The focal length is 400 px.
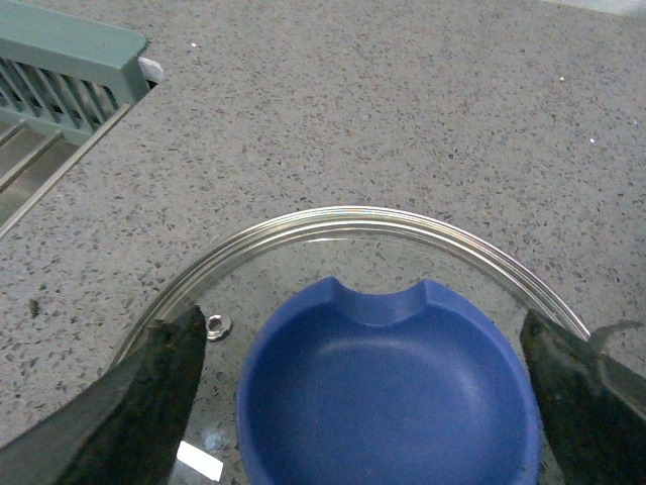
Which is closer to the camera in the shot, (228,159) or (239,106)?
(228,159)

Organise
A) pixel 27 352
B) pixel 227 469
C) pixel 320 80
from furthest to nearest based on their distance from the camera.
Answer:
pixel 320 80, pixel 27 352, pixel 227 469

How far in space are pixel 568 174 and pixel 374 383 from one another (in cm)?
16.3

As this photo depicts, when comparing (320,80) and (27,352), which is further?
(320,80)

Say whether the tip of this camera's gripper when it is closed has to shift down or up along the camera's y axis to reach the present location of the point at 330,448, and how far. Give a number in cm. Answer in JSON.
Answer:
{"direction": "down", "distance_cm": 2.2}

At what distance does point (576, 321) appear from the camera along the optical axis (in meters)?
0.137

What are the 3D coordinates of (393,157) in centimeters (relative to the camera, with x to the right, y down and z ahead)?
(3.4, -4.5, 19.7)

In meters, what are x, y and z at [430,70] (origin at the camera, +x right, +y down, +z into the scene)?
(0.065, -0.108, 0.242)

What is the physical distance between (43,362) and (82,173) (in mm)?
92

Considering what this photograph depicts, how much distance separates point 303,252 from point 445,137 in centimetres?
10.2

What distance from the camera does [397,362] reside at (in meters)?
0.089

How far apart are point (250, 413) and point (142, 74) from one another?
0.241m

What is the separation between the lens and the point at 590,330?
0.145m

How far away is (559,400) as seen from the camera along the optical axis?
0.280ft

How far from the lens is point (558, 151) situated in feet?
0.664

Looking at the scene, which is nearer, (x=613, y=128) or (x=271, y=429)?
(x=271, y=429)

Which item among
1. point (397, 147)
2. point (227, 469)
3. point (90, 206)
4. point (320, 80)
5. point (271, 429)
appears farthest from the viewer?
point (320, 80)

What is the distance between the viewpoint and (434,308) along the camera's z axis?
8.8 centimetres

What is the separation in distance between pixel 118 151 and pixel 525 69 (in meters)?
0.238

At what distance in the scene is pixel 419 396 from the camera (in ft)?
0.282

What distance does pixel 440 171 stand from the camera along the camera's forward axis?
19.2 centimetres

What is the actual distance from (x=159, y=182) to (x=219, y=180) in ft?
0.089

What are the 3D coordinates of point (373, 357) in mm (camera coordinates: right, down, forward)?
(12, 24, 91)

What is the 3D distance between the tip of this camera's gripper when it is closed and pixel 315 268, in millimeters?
58

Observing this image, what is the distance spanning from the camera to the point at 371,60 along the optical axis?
0.246 m

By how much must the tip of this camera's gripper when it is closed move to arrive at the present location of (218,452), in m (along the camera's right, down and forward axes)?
(-0.041, 0.042, 0.016)

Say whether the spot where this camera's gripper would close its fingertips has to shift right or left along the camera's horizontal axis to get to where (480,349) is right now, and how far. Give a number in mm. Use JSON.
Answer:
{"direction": "right", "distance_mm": 23}
